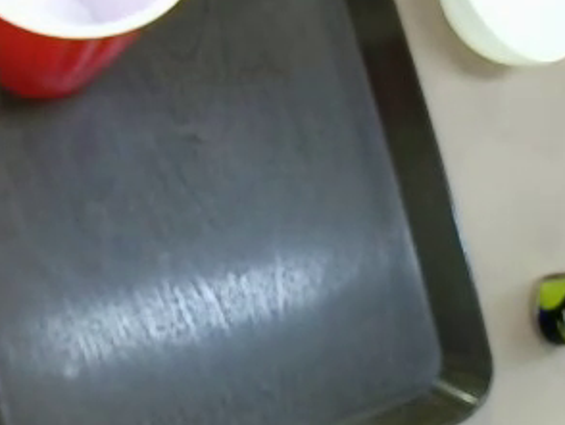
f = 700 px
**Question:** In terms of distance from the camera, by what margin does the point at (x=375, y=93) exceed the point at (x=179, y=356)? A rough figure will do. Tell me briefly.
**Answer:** Depth difference is 8 cm.

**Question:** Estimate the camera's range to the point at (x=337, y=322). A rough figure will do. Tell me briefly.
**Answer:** The depth is 39 cm.

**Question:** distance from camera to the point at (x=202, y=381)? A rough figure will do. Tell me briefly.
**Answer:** Maybe 35 cm.

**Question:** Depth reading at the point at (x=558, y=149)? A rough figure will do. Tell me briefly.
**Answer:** The camera is 50 cm from the point at (x=558, y=149).

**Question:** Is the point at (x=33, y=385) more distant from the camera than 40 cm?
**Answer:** No.

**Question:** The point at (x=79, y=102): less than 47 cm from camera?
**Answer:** Yes.

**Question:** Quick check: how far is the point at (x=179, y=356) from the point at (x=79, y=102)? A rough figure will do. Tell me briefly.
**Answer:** 14 cm or so.

